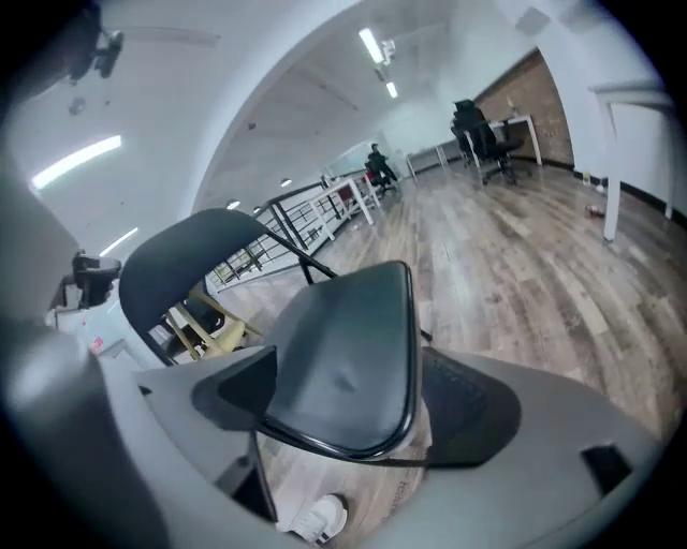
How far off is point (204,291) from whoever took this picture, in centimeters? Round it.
107 centimeters
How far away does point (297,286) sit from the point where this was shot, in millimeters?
1887 millimeters
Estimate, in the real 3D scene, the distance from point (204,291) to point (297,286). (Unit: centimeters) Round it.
100 centimeters
